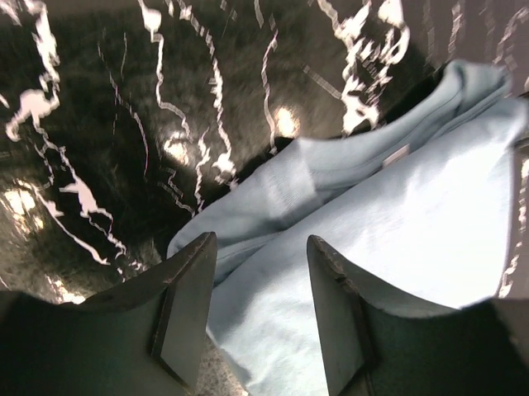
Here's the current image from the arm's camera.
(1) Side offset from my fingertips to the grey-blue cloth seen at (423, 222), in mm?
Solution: right by 103 millimeters
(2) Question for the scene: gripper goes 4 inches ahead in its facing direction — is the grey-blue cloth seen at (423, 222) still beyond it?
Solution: no
